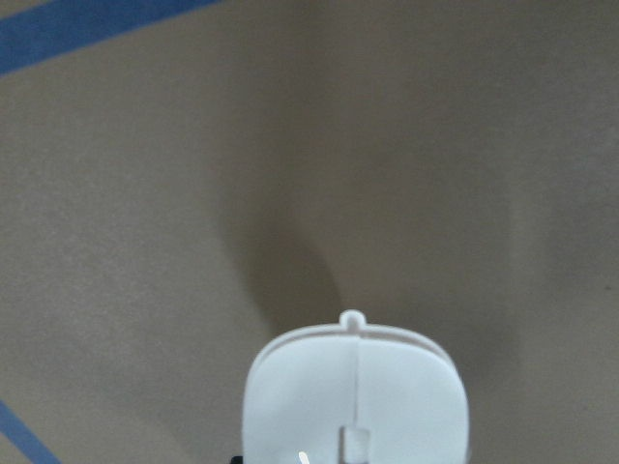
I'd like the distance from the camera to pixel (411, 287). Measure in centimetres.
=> 15.0 cm
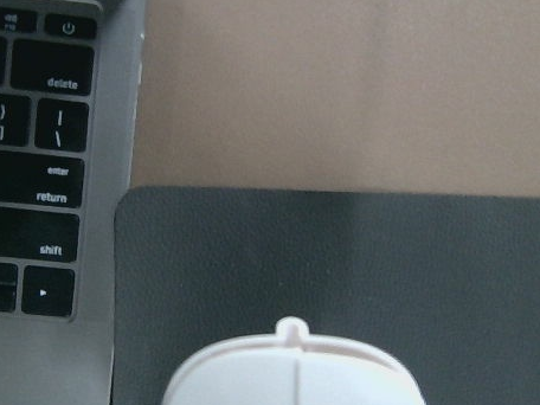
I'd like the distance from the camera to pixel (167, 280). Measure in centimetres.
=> 23.6 cm
